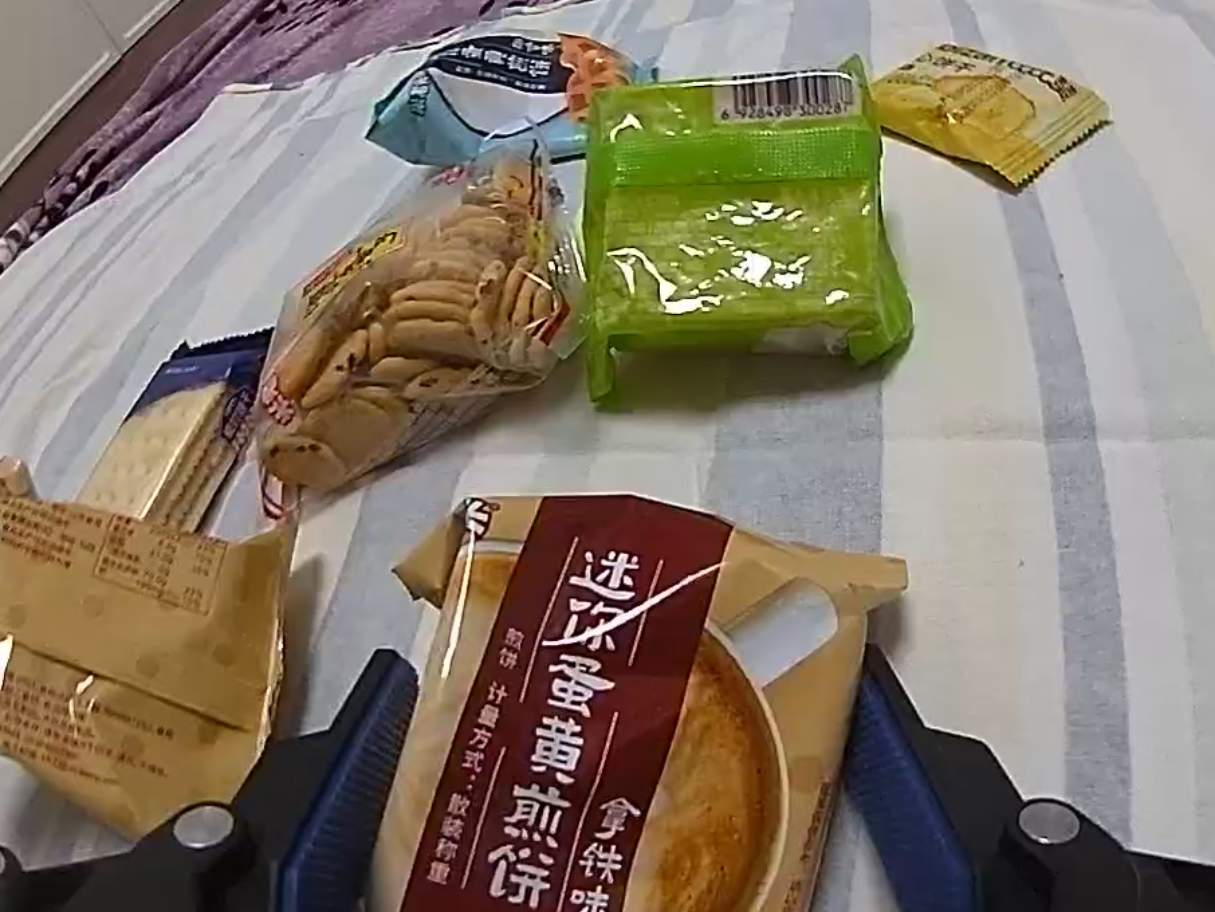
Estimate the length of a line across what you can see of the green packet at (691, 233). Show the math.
True size ≈ 6.1 cm
Edge pixels: (582, 251), (882, 203)
Size in pixels = √((882 − 582)² + (251 − 203)²) = 304 px
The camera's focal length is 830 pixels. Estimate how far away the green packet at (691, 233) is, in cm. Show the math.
Depth = focal length × true size / size in pixels = 830 × 6.1 / 304 = 16.7 cm
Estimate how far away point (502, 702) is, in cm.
10.4
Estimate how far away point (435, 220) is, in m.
0.19
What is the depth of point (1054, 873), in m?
0.07
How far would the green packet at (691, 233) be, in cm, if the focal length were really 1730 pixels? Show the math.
Depth = focal length × true size / size in pixels = 1730 × 6.1 / 304 = 34.7 cm
